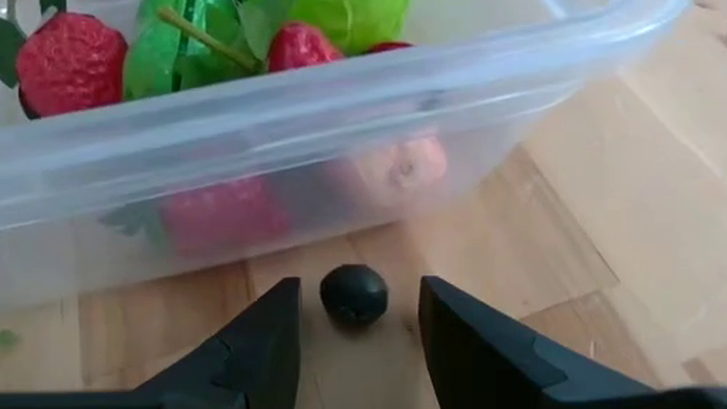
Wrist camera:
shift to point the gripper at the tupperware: 0.9 centimeters to the right, 5.3 centimeters up
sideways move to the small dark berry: 0.3 centimeters to the left
